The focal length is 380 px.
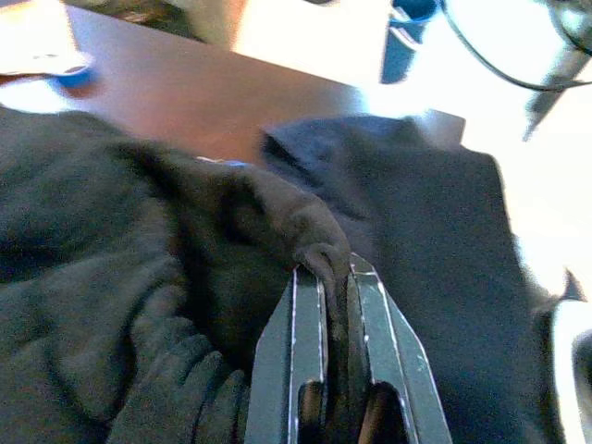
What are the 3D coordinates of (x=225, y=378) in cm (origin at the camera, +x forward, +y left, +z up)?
(9.3, 1.8, -3.9)

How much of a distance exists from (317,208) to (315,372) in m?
0.05

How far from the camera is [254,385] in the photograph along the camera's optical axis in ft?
0.21

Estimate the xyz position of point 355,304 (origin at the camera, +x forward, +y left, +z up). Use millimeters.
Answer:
(79, -12, -18)

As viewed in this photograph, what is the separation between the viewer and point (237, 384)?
91mm

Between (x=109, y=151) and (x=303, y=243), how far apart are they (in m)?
0.12

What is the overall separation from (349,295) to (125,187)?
0.413 feet

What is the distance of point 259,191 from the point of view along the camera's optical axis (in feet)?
0.40

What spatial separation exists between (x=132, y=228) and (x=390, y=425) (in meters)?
0.13

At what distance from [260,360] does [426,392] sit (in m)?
0.03

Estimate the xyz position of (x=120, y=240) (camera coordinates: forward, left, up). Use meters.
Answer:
(0.160, 0.075, -0.009)

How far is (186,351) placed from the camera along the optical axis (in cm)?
9.8

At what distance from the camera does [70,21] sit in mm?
444

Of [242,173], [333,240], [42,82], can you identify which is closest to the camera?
[333,240]

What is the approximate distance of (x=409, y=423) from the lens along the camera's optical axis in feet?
0.20

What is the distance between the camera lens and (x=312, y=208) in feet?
0.34

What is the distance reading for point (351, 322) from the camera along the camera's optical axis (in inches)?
3.03

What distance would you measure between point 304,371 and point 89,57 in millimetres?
460

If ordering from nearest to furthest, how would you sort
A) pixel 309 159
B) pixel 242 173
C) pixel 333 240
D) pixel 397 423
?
pixel 397 423
pixel 333 240
pixel 242 173
pixel 309 159

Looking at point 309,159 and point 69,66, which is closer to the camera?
point 309,159

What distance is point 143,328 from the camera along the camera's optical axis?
0.346 ft

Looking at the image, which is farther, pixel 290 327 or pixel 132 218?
pixel 132 218

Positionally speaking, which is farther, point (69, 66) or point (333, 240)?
point (69, 66)
